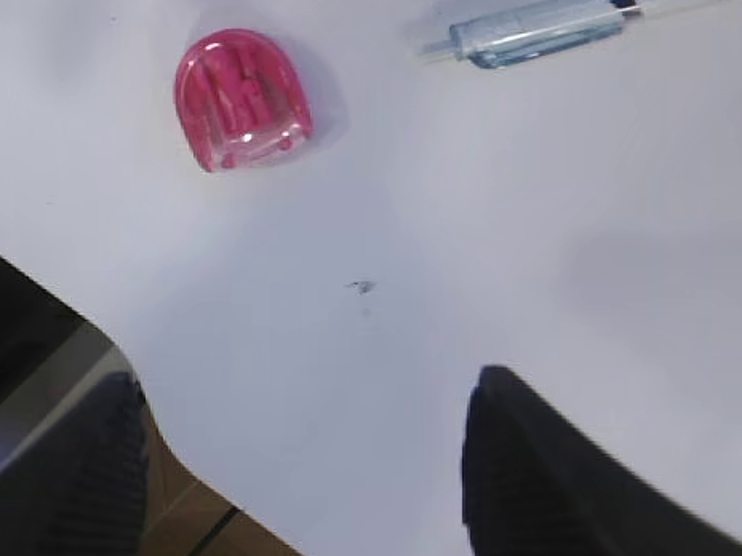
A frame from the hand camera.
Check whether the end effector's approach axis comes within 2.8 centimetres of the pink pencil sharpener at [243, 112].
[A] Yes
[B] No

[A]

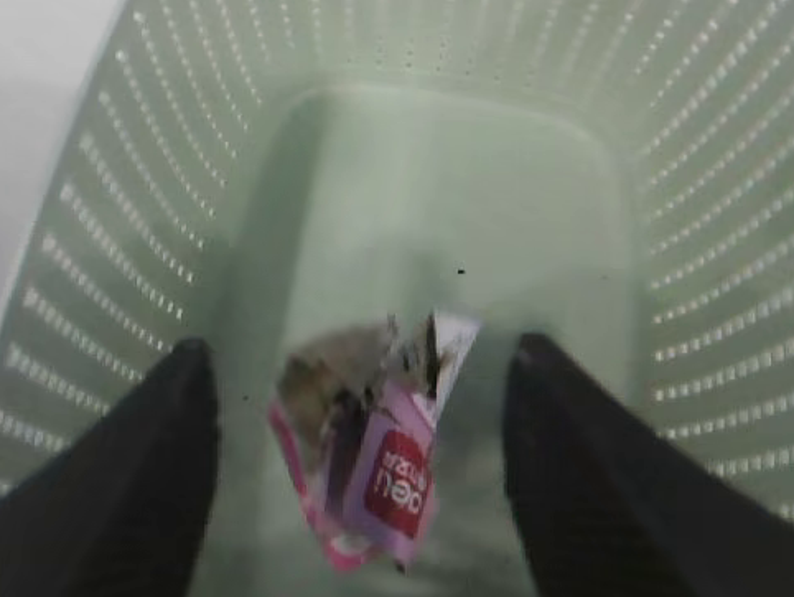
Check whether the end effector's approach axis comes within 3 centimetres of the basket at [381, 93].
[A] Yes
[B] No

[A]

